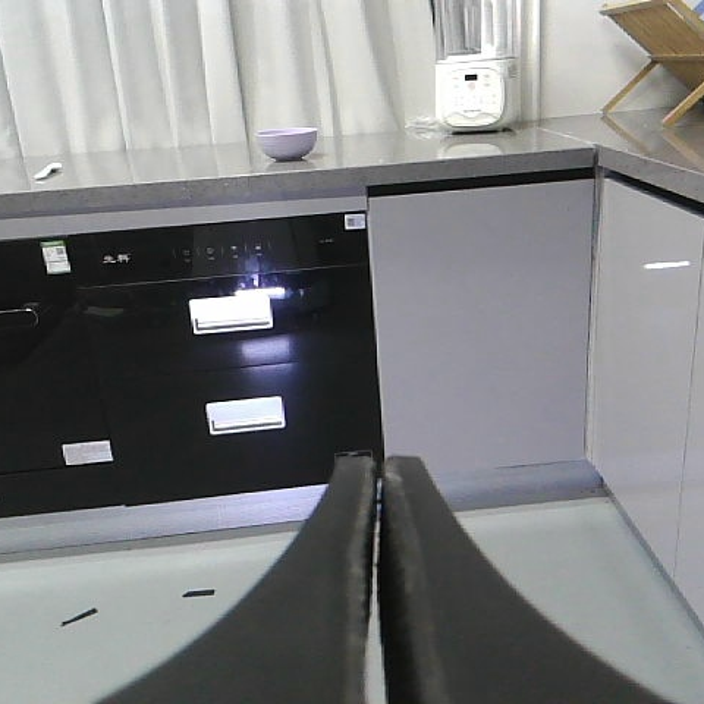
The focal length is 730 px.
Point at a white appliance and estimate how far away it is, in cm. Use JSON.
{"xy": [477, 91], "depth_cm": 172.8}
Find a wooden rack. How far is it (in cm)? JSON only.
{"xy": [697, 52], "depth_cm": 160.8}
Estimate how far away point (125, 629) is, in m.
1.444
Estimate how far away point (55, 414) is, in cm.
155.6
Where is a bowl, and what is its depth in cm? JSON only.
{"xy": [289, 141], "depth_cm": 150.0}
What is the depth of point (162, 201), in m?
1.402
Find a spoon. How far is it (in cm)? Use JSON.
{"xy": [47, 170], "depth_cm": 159.0}
